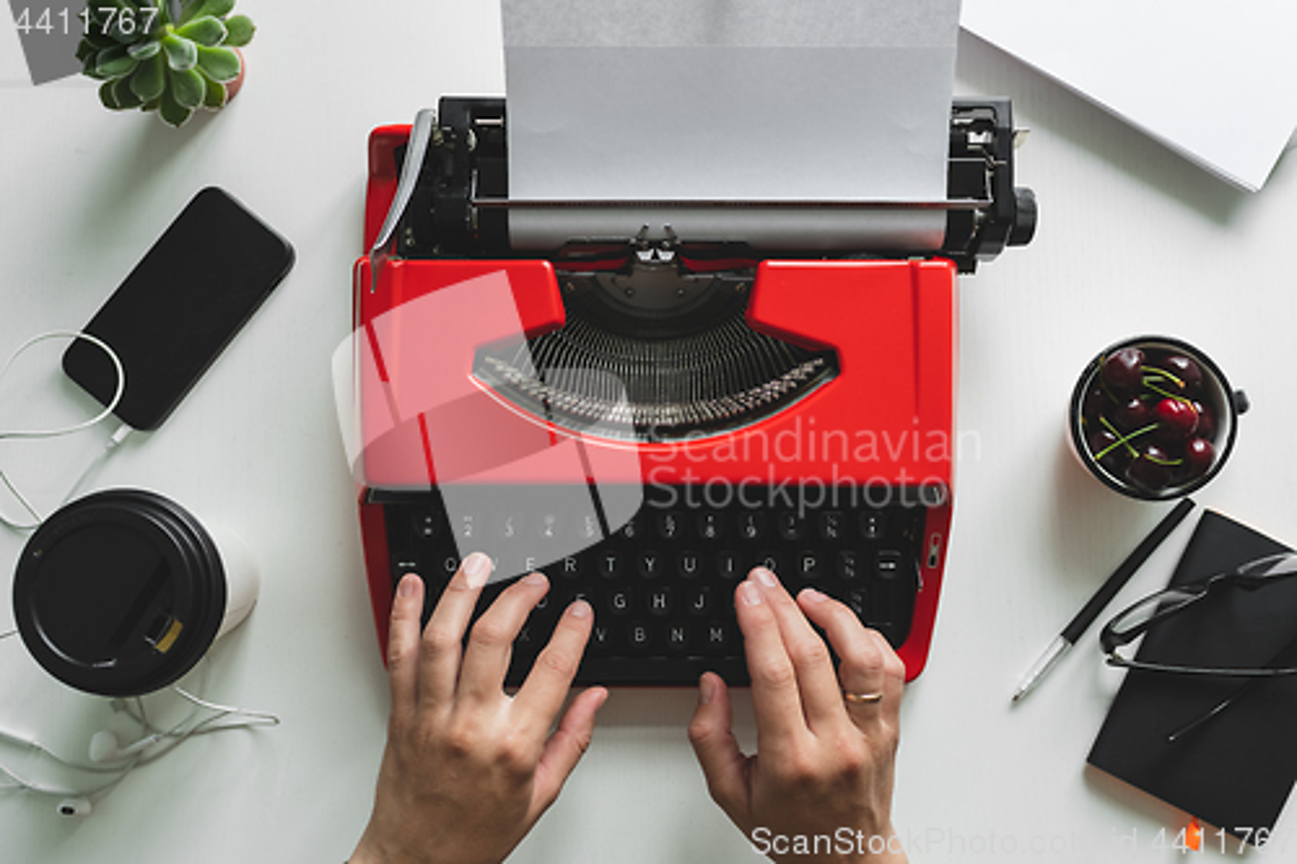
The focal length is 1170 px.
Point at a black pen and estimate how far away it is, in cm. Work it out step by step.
Position in the image: (1103, 598)
Endpoints: (1015, 701), (1191, 499)
Apparent span = sqrt((1191 - 1015)^2 + (701 - 499)^2) = 268 px
Actual span: about 14.8 cm
Depth = focal length * actual span / apparent span = 1170 * 14.8 / 268 = 64.6 cm
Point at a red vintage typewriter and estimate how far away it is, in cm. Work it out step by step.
Position in the image: (657, 406)
Endpoints: (356, 374), (953, 432)
Apparent span = sqrt((953 - 356)^2 + (432 - 374)^2) = 600 px
Actual span: about 29.3 cm
Depth = focal length * actual span / apparent span = 1170 * 29.3 / 600 = 57.1 cm
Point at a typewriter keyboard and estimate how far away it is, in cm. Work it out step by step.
Position in the image: (665, 566)
Endpoints: (395, 561), (914, 572)
Apparent span = sqrt((914 - 395)^2 + (572 - 561)^2) = 519 px
Actual span: about 26.8 cm
Depth = focal length * actual span / apparent span = 1170 * 26.8 / 519 = 60.4 cm
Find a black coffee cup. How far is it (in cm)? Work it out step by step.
Position in the image: (128, 592)
Endpoints: (14, 611), (255, 572)
Apparent span = sqrt((255 - 14)^2 + (611 - 572)^2) = 244 px
Actual span: about 12.0 cm
Depth = focal length * actual span / apparent span = 1170 * 12.0 / 244 = 57.5 cm
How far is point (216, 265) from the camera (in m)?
0.662
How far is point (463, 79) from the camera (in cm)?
67.3
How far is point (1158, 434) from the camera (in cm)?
60.4
